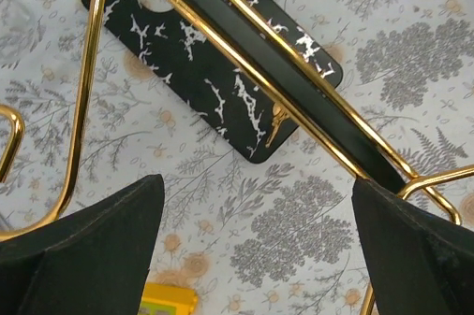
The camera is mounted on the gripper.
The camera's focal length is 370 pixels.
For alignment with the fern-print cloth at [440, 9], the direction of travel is right.
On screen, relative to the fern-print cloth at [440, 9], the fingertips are lower.
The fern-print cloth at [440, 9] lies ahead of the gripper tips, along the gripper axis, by 27.6 cm.
